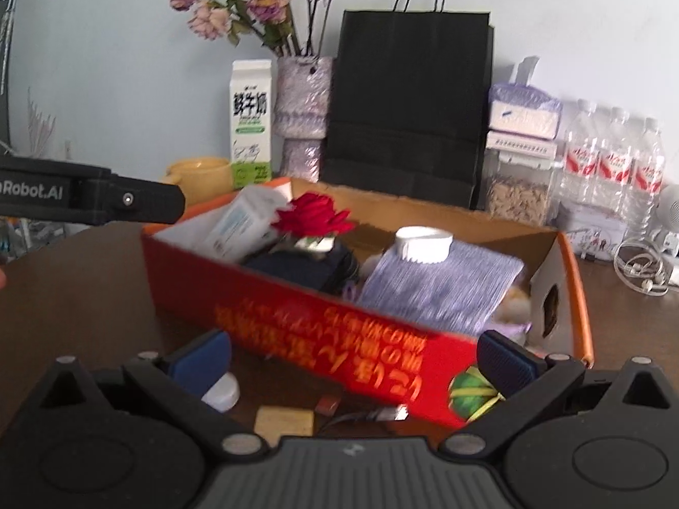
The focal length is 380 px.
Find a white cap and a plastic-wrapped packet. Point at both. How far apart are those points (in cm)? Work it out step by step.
White cap: at (424, 245), depth: about 26.7 cm
Plastic-wrapped packet: at (242, 227), depth: about 30.3 cm
Offset in the image plane: about 14.2 cm
Depth offset = 30.3 - 26.7 = 3.6 cm
Total distance = sqrt(offset in the image plane^2 + depth offset^2) = sqrt(14.2^2 + 3.6^2) = 14.6 cm
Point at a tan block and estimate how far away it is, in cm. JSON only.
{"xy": [284, 421], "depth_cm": 19.4}
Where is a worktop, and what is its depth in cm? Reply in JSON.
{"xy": [73, 299], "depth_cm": 29.4}
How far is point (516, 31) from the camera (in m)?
0.533
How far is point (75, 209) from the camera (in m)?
0.099
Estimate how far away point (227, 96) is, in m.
0.826
